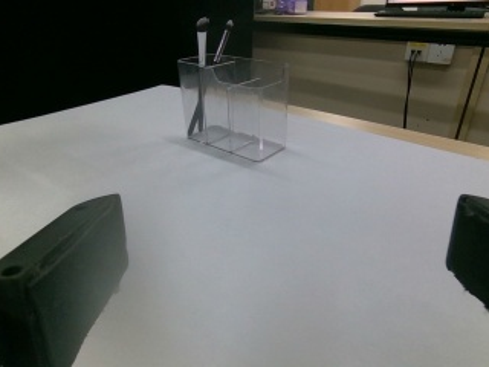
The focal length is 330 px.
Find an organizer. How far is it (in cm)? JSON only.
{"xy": [236, 89], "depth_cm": 35.2}
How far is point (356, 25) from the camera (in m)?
1.12
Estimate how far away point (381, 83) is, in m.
1.43
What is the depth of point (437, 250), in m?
0.25
